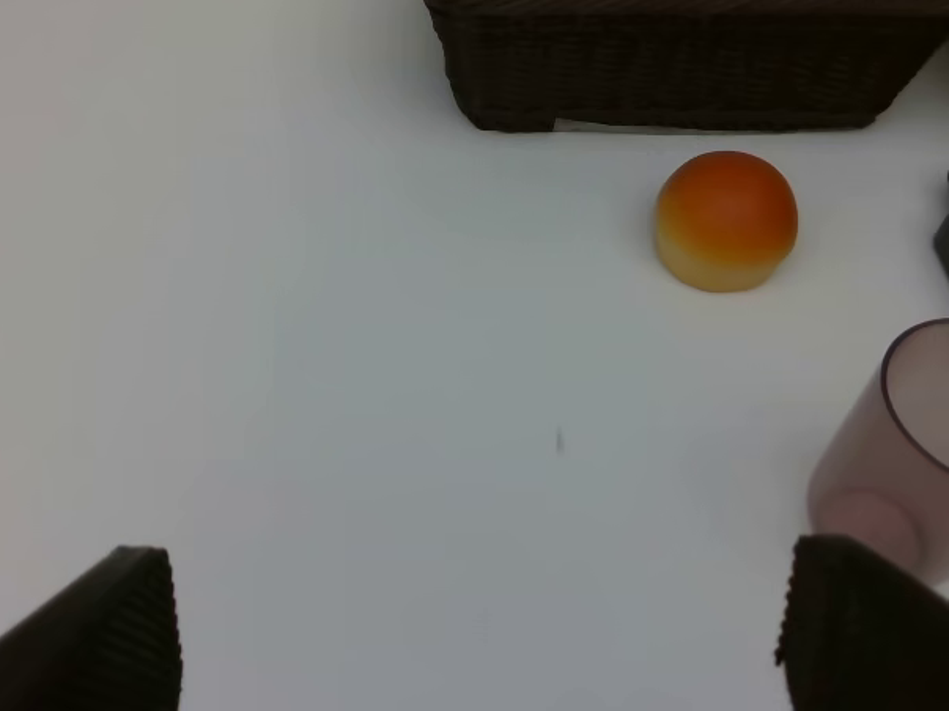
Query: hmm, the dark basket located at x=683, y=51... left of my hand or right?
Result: Hmm, right.
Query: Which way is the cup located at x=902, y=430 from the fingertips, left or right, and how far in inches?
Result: Probably 5.4 inches to the right.
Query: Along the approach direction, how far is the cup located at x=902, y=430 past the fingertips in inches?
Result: About 6.4 inches along the axis.
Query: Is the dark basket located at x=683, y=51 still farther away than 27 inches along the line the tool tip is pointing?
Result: Nope
